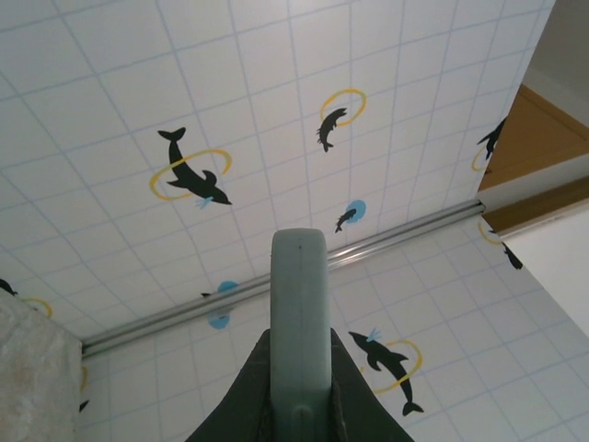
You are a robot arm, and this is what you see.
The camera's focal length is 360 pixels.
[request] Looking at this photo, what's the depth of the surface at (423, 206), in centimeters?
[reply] around 83.3 cm
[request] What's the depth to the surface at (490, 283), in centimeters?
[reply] around 77.8 cm
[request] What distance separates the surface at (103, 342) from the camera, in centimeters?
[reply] around 75.2 cm
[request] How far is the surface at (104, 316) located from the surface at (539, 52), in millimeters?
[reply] around 2072 mm
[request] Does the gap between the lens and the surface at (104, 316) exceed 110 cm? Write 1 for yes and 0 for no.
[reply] 0
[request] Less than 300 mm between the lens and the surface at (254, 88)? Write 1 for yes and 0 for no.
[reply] 0
